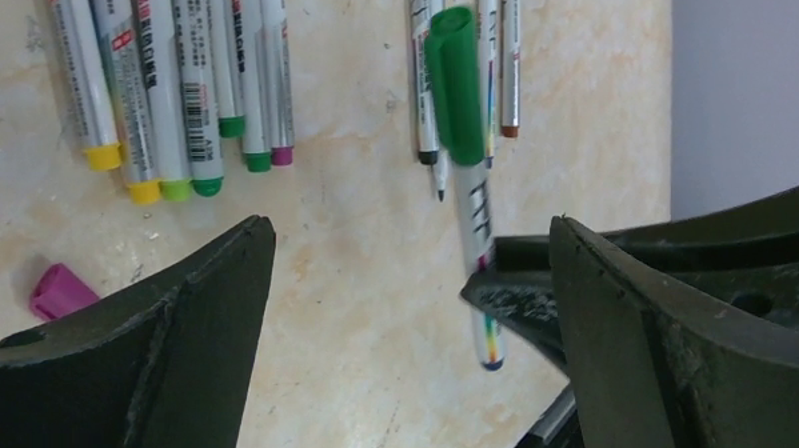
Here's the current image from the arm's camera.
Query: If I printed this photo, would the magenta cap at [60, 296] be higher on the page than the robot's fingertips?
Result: No
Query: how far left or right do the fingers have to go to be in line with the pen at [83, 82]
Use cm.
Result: 10cm to the left
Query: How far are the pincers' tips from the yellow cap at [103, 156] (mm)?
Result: 98mm
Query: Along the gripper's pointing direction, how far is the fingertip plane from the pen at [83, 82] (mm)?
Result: 43mm
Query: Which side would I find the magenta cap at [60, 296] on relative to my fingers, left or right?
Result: Left
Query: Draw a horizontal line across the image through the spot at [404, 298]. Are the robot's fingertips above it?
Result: Yes
